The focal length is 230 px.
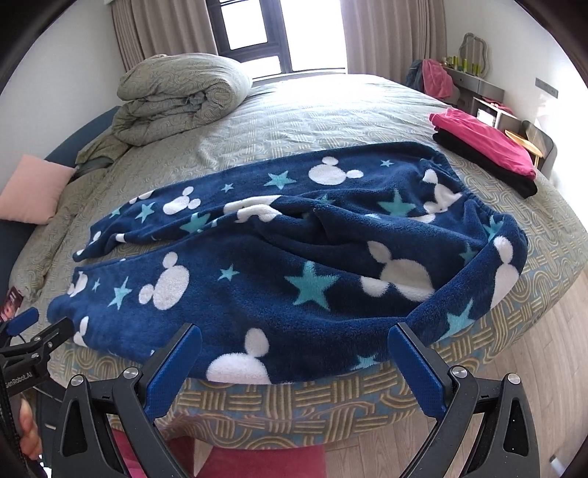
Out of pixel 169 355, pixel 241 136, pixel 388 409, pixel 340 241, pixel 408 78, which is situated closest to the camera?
pixel 169 355

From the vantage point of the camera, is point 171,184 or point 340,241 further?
point 171,184

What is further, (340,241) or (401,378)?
(340,241)

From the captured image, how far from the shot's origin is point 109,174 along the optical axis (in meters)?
0.68

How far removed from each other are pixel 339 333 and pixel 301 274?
2.93 inches

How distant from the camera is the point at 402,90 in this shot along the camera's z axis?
0.82 m

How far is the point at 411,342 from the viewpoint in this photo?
0.09 meters

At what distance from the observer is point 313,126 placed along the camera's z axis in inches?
21.48

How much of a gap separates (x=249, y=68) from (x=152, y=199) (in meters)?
2.29

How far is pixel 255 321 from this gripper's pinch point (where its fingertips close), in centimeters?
8.9

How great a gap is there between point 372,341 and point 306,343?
5.6cm

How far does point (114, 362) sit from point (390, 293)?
1.209 ft

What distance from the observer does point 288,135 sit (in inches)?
20.81

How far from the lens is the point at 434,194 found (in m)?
0.28

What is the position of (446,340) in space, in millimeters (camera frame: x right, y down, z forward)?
(155, 85, 182)

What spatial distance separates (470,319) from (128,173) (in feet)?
3.29

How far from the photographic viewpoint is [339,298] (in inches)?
8.20

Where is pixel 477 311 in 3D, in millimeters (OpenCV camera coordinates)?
(175, 52, 160)

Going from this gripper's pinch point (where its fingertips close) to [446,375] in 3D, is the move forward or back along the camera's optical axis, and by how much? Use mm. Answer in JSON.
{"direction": "back", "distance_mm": 66}

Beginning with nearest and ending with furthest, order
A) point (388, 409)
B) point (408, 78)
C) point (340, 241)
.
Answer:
point (388, 409), point (340, 241), point (408, 78)

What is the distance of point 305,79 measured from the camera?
3.782 ft

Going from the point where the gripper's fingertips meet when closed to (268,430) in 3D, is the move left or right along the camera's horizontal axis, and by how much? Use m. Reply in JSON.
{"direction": "left", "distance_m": 0.027}

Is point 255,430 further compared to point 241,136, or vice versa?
point 241,136

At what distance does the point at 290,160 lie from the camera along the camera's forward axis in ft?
1.32

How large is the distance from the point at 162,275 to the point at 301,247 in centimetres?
19.5

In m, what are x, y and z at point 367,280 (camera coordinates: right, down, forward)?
(0.069, 0.022, 0.207)

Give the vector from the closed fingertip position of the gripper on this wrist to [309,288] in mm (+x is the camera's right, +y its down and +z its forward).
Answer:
(13, -6, 90)
